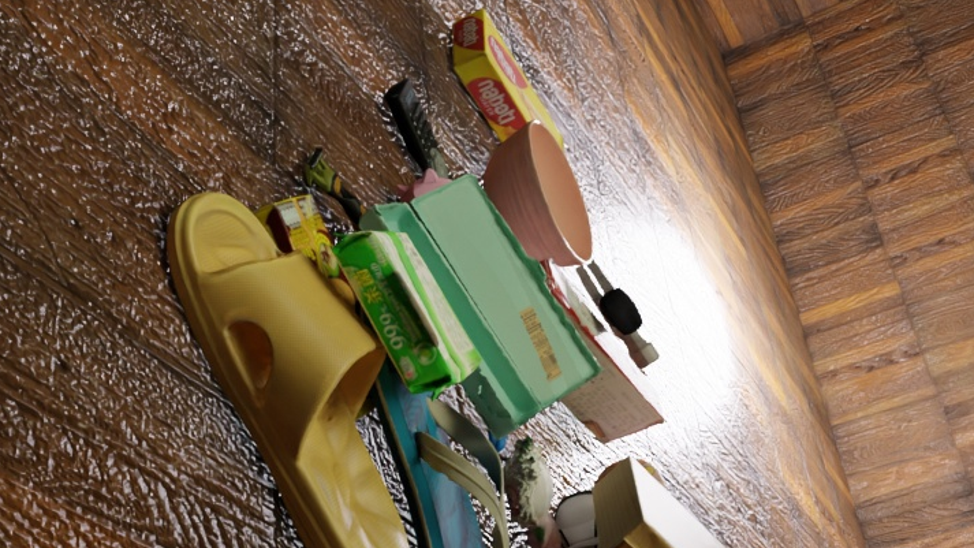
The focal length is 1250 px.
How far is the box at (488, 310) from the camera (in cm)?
91.7
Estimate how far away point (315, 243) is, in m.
0.810
